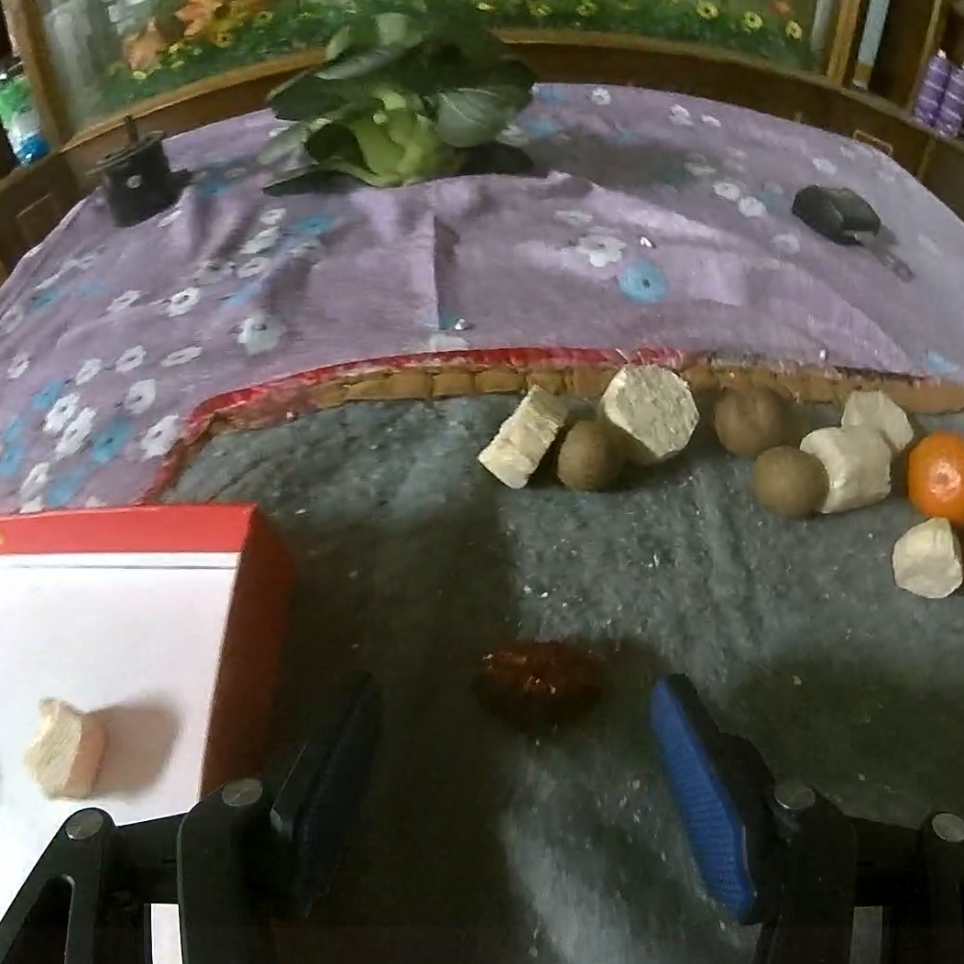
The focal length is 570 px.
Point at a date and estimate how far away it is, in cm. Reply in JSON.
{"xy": [541, 686], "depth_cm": 13.0}
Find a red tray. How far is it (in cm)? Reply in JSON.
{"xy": [266, 613], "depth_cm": 13.0}
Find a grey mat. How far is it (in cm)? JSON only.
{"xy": [613, 854], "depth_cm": 11.8}
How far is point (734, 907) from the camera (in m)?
0.063
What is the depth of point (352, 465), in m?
0.174
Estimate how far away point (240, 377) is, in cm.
20.3
